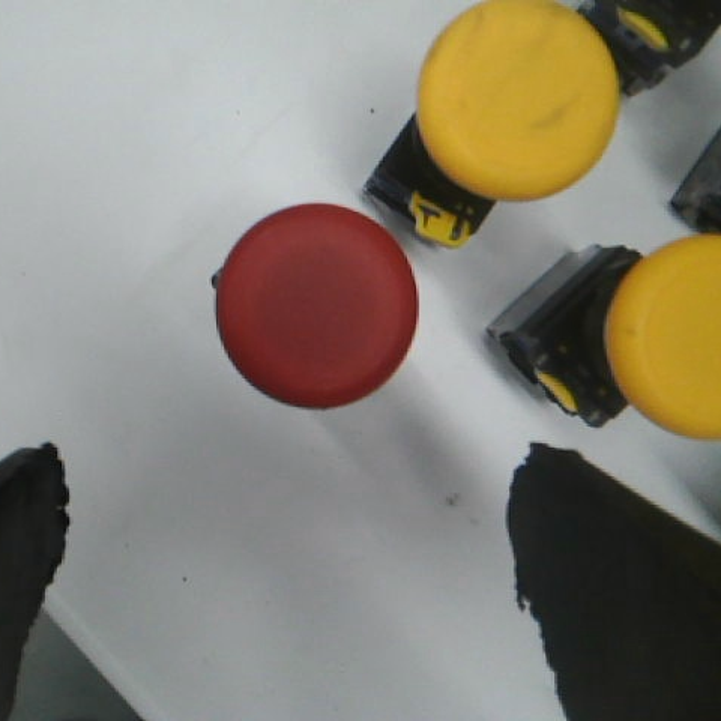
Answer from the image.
Input: In the real world, how wide is the red button located at <314, 286>?
Output: 1.5 in.
Input: How long would a straight line from the yellow button located at <518, 96> to the red button located at <314, 286> be?
Output: 2.0 in.
Input: The red button located at <314, 286> — depth?
Output: 5.4 in.
Input: How far into the scene is the yellow button located at <518, 96>, counting from the camera?
Output: 5.4 in.
